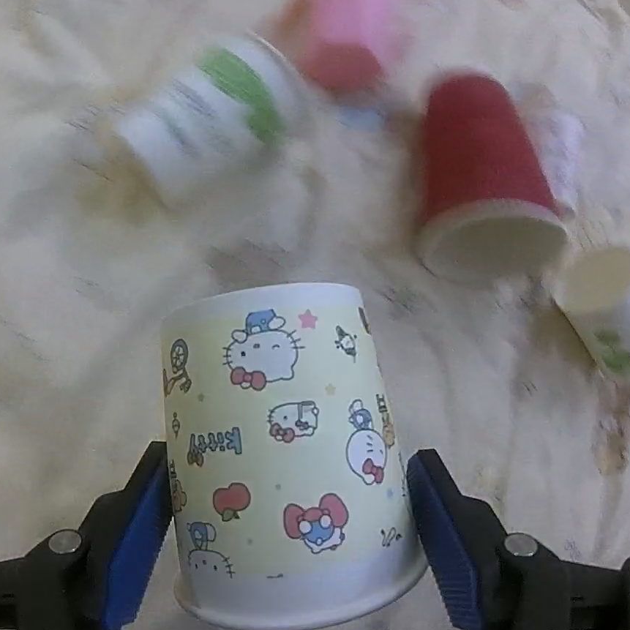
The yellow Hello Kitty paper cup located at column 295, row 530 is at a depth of 8.3 cm.
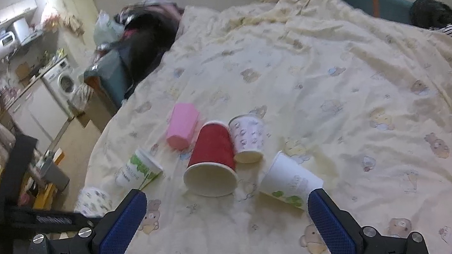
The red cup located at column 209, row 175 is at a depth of 29.6 cm.
